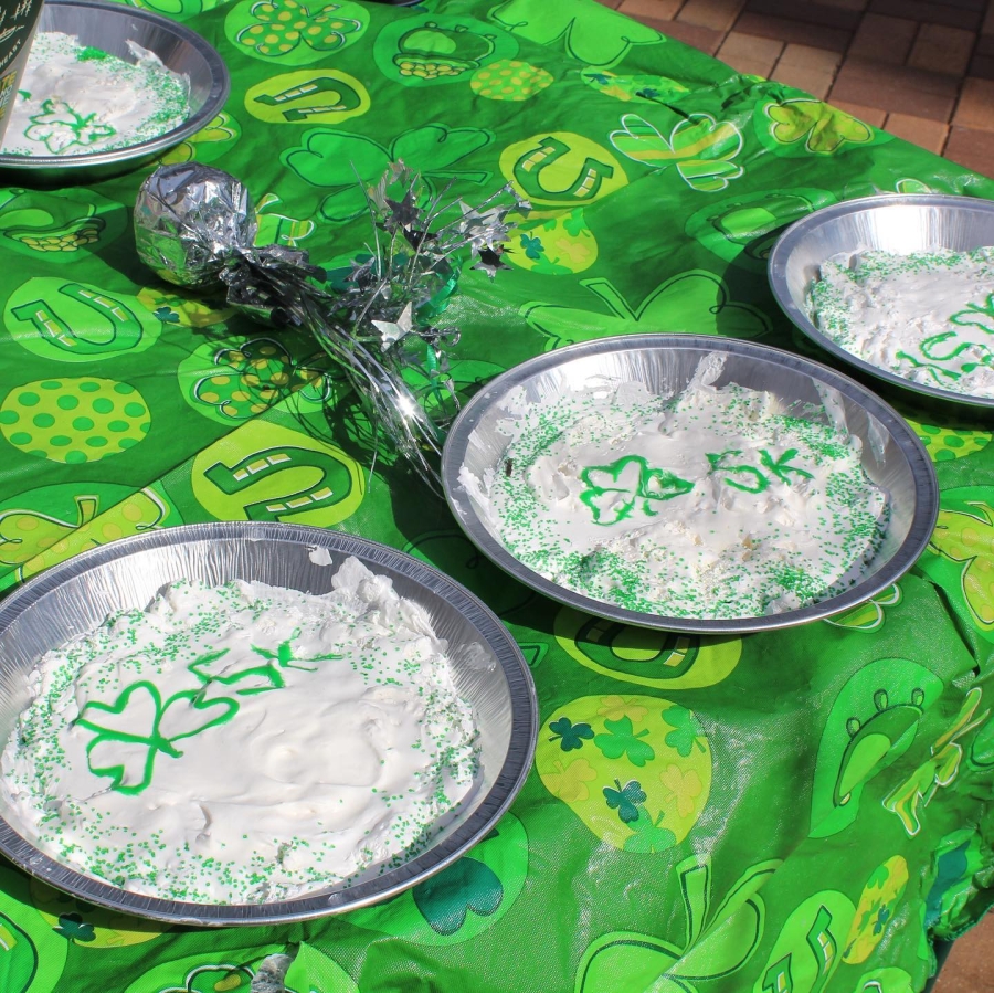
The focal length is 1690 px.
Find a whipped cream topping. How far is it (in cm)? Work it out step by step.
Location: (684, 499)
Endpoints: (462, 476), (886, 519)
Span in the image = √((886 − 462)² + (519 − 476)²) = 426 px
Actual span ≈ 19.5 cm
Distance = focal length × actual span ÷ span in the image = 1690 × 19.5 ÷ 426 = 77.4 cm
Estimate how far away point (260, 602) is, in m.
0.723
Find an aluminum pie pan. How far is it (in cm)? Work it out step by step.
Location: (663, 378)
Endpoints: (451, 431), (937, 484)
Span in the image = √((937 − 451)² + (484 − 431)²) = 489 px
Actual span ≈ 23.2 cm
Distance = focal length × actual span ÷ span in the image = 1690 × 23.2 ÷ 489 = 80.2 cm
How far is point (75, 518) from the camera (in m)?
0.774
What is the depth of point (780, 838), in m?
0.698
